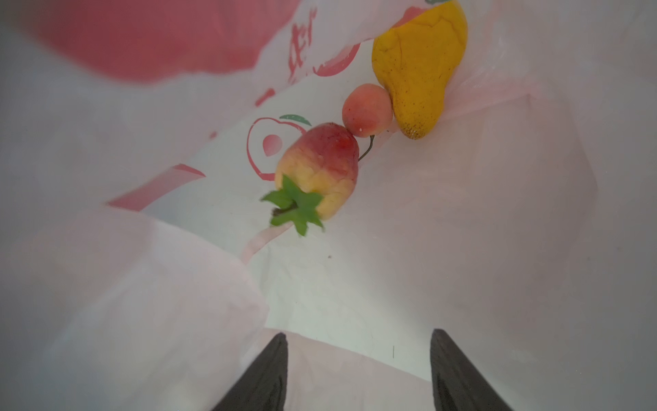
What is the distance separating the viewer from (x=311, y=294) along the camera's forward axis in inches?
8.31

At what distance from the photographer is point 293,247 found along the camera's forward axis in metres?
0.233

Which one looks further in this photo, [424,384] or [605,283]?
[424,384]

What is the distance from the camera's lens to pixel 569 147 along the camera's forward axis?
0.451ft

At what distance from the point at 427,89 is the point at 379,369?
188mm

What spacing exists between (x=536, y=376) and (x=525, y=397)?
0.013 meters

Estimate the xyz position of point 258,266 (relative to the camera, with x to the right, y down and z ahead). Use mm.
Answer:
(-87, 64, 255)

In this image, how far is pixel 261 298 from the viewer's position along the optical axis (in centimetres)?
24.2

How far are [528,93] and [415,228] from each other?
0.113 metres

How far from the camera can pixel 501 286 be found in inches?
5.55

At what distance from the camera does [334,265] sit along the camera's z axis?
205mm

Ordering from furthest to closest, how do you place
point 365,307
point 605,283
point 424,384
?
point 365,307 > point 424,384 > point 605,283

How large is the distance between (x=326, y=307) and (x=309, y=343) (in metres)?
0.033

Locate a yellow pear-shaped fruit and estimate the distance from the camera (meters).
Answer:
[419,67], 0.150 meters

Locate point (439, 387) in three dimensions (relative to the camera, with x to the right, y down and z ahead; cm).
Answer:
(3.6, 6.0, 8.0)

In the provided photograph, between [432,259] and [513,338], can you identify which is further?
[432,259]

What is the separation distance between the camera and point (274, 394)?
0.079 m

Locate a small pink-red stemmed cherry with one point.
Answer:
(368, 110)

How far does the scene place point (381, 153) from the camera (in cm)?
20.4
